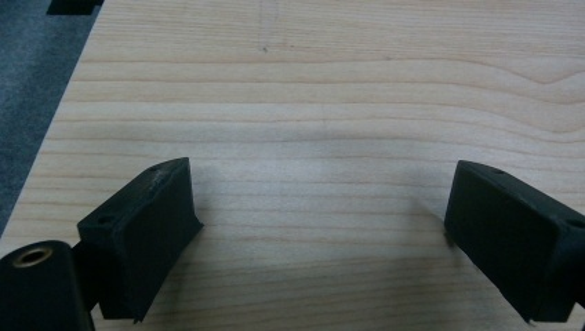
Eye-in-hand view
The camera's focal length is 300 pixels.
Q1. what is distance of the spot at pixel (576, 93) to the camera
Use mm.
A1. In camera coordinates, the spot at pixel (576, 93) has a depth of 122 mm.

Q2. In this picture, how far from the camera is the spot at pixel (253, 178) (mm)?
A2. The depth of the spot at pixel (253, 178) is 104 mm.

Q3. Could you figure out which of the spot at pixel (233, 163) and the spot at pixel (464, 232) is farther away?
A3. When the spot at pixel (233, 163) and the spot at pixel (464, 232) are compared by camera distance, the farther is the spot at pixel (233, 163).

